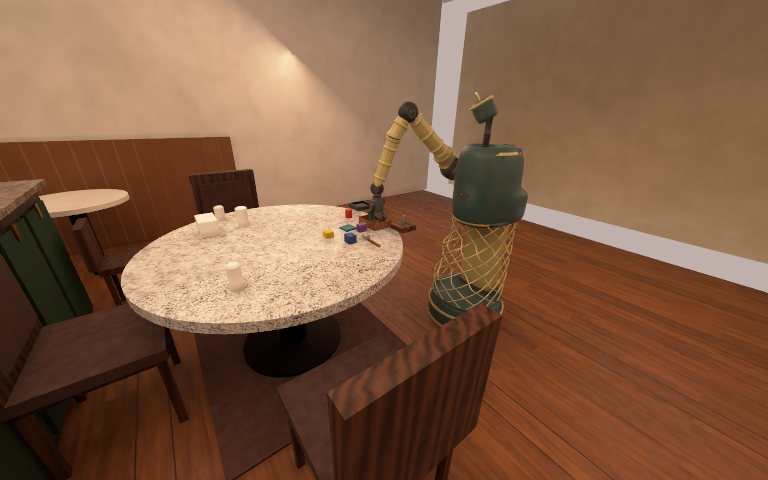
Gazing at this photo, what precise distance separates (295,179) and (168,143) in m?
1.54

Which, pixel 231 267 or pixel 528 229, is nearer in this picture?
pixel 231 267

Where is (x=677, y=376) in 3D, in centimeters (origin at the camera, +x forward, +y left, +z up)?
(178.6, -183.3, -85.2)

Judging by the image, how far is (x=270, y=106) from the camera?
375.6cm

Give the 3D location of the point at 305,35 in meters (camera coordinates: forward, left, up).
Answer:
(3.724, 1.022, 2.663)

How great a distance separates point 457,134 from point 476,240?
15.975 feet

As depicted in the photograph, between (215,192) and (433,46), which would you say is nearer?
(215,192)

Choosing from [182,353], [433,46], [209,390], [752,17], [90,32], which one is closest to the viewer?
[209,390]

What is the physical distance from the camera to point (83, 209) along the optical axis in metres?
2.28

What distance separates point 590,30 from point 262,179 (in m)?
5.02

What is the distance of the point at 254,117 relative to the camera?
368.7 cm

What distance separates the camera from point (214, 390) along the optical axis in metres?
1.61

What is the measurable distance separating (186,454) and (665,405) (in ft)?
8.23

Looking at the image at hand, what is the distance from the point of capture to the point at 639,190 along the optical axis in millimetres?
3958

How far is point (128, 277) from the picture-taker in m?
1.28

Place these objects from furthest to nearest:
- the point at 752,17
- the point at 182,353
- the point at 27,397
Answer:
the point at 752,17 → the point at 182,353 → the point at 27,397

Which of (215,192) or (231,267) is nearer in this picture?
(231,267)

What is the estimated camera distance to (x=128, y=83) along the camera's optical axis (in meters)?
2.91

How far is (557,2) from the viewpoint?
13.799ft

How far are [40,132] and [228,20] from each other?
213.6 centimetres

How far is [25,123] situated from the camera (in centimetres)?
260.1

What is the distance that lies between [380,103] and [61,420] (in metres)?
4.81

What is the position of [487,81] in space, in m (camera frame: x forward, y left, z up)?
(5.322, -1.926, 2.950)
